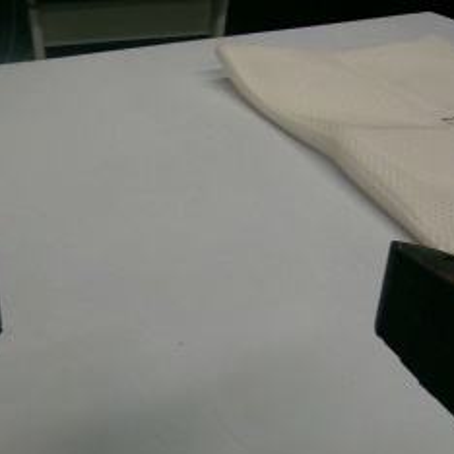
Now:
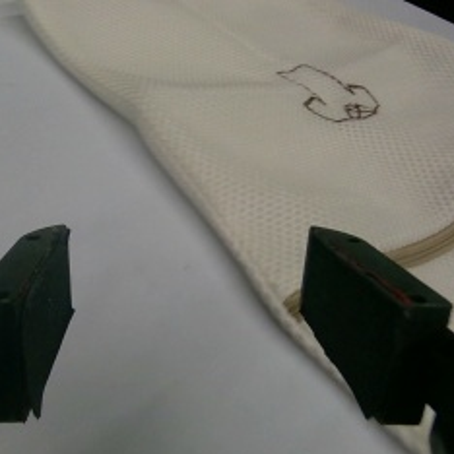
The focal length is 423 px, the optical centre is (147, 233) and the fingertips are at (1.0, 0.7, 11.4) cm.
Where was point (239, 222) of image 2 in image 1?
[434, 224]
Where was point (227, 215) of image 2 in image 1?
[423, 219]
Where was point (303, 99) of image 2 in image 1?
out of view
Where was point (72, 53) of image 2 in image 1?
[273, 104]
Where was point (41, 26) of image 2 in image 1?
[244, 84]
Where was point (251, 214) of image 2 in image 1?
[443, 219]
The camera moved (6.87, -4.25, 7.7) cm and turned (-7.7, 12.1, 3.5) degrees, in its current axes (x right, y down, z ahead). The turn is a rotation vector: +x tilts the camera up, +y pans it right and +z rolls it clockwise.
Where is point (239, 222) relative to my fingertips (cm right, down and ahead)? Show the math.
Match in image 1: (434, 224)
Lens distortion: small
Corrected for the turn = (434, 224) rotated by (7.7, -12.1, -3.5) degrees = (319, 157)
Parallax in x = 319 - 239 = 80 px
Pixels from centre = 319 - 147 = 172 px
Depth = (focal length × move right - pixels from centre × move ahead) / parallax = (423 × 6.87 - 172 × 7.7) / 80 = (2906.01 - 1324.4) / 80 = 1581.61 / 80 = 19.8 cm
Right of the camera = (x - centre x) × depth / focal length = (239 - 147) × 19.8 / 423 = 4.3 cm
Down from the camera = (y - centre y) × depth / focal length = (222 - 233) × 19.8 / 423 = -0.5 cm
From the fingertips = (right, down, depth) - fingertips = (4.3, -0.5, 19.8) - (1.0, 0.7, 11.4) = (3.3, -1.2, 8.4) cm
Between the fingers? no
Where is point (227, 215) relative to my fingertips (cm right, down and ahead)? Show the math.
Match in image 1: (423, 219)
Lens distortion: small
Corrected for the turn = (423, 219) rotated by (7.7, -12.1, -3.5) degrees = (310, 153)
Parallax in x = 310 - 227 = 83 px
Pixels from centre = 310 - 147 = 163 px
Depth = (focal length × move right - pixels from centre × move ahead) / parallax = (423 × 6.87 - 163 × 7.7) / 83 = (2906.01 - 1255.1) / 83 = 1650.91 / 83 = 19.9 cm
Right of the camera = (x - centre x) × depth / focal length = (227 - 147) × 19.9 / 423 = 3.8 cm
Down from the camera = (y - centre y) × depth / focal length = (215 - 233) × 19.9 / 423 = -0.8 cm
From the fingertips = (right, down, depth) - fingertips = (3.8, -0.8, 19.9) - (1.0, 0.7, 11.4) = (2.8, -1.5, 8.5) cm
Between the fingers? no
